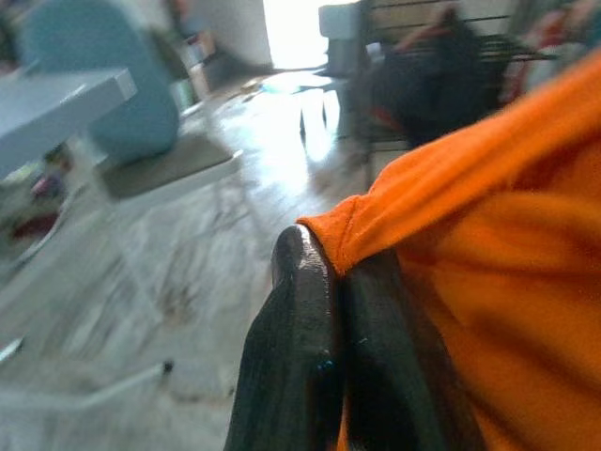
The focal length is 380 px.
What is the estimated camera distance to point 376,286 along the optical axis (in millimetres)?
69

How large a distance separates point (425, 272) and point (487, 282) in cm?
1.3

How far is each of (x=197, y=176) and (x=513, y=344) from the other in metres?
0.991

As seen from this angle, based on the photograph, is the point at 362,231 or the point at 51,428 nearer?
the point at 362,231

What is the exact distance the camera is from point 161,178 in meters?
0.992

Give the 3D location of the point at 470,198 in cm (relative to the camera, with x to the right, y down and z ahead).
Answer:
(3.2, -0.5, 7.3)

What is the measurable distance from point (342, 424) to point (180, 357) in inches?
41.29

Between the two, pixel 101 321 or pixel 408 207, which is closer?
pixel 408 207

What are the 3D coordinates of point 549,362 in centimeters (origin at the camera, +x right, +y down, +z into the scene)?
(4.6, 2.6, 7.2)

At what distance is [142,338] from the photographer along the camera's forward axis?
3.494 feet

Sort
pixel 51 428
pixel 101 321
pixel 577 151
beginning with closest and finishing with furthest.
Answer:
pixel 577 151, pixel 51 428, pixel 101 321

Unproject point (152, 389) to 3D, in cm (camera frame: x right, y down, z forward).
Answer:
(-37.7, 41.2, 94.0)

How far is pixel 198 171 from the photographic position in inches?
39.42

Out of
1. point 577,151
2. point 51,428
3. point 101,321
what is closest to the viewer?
point 577,151

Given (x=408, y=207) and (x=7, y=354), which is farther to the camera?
(x=7, y=354)

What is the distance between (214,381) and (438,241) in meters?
0.978

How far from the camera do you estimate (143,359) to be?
3.316ft

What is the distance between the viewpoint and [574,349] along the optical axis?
0.069 meters

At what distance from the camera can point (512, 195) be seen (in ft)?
0.243

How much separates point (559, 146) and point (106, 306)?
1323mm

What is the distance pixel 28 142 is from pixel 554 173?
56.5 cm

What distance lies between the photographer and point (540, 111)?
0.217 feet

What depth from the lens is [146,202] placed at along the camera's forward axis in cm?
94.8
